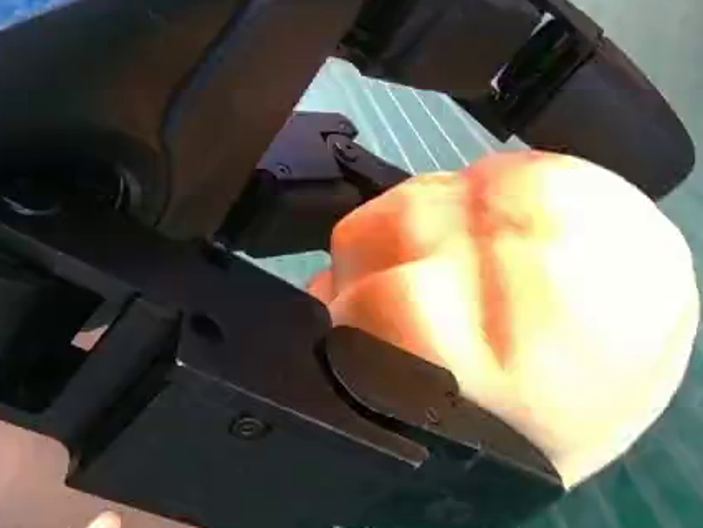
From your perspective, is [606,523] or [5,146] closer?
[5,146]

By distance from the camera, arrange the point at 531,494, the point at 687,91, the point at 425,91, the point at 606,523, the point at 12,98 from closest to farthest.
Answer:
the point at 12,98, the point at 531,494, the point at 606,523, the point at 687,91, the point at 425,91

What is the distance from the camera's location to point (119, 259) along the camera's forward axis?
2.52 inches

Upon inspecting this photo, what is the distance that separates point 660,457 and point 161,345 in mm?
117

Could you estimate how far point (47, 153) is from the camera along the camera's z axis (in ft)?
0.201

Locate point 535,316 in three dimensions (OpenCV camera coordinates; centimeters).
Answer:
(2.5, 0.7, 8.8)

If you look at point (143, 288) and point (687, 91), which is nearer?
point (143, 288)

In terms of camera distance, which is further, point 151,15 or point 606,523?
point 606,523

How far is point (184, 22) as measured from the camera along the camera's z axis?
0.060 meters

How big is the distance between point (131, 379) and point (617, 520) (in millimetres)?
112

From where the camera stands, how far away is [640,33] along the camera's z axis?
0.236 meters

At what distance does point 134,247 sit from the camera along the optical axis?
66mm

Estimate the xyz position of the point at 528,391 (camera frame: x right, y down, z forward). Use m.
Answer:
(0.024, 0.017, 0.088)

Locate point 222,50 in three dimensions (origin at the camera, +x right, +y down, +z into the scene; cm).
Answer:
(-1.3, -2.1, 6.5)

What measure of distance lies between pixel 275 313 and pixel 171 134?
2.3 centimetres

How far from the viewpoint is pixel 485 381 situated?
0.088 m

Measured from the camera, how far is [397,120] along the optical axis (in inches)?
12.40

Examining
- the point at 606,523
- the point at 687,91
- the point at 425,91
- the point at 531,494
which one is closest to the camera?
the point at 531,494

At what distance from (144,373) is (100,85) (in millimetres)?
29

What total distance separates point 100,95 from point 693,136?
0.181m

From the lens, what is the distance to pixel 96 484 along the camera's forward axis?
71 mm

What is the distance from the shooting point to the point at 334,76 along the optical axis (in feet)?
1.332

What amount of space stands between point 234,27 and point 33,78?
0.019 metres
